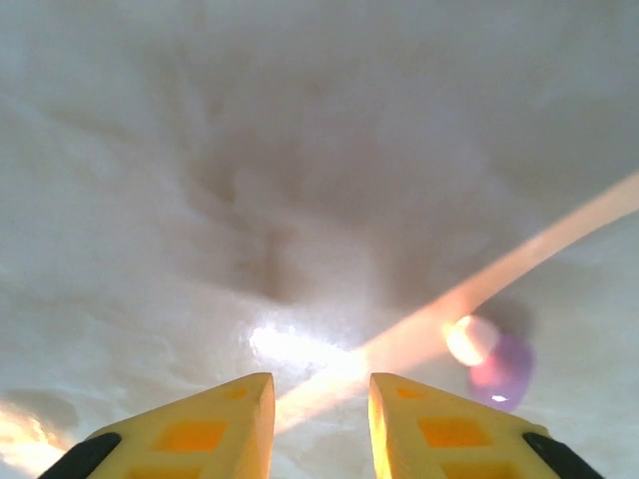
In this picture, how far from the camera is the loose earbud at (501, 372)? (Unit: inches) Roughly 4.0in
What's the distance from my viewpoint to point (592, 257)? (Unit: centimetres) Roughly 10.1cm
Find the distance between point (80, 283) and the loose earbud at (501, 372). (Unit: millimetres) Roughly 119mm
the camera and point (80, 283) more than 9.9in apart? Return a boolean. False
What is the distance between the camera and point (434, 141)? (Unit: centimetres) Roughly 9.3cm
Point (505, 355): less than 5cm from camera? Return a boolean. False
